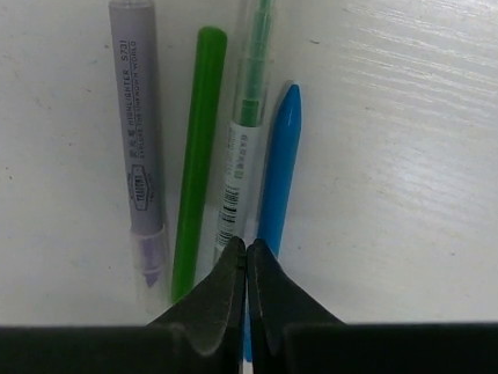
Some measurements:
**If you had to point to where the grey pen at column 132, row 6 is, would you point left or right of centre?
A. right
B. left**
B. left

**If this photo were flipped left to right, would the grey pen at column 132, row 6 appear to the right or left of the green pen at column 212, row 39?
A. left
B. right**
B. right

